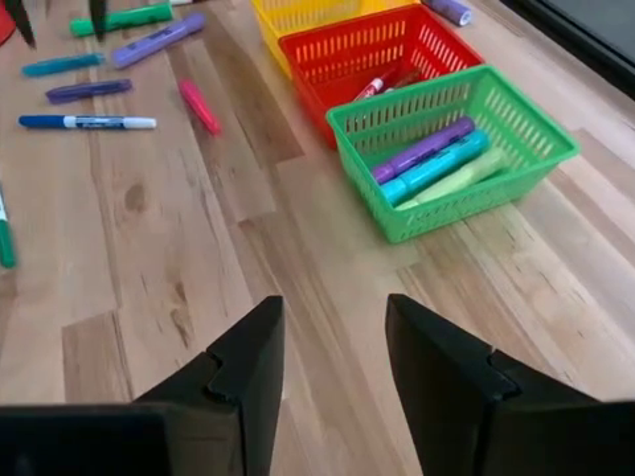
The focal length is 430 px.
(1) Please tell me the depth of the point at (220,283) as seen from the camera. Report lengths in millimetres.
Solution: 311 mm
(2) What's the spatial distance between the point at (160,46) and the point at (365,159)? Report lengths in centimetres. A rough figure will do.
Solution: 29 cm
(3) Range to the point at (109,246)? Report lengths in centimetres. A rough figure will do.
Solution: 33 cm
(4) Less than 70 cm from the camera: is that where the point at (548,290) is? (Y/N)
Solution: Y
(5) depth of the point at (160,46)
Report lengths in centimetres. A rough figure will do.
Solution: 48 cm
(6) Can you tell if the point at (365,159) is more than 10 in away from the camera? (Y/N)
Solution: Y
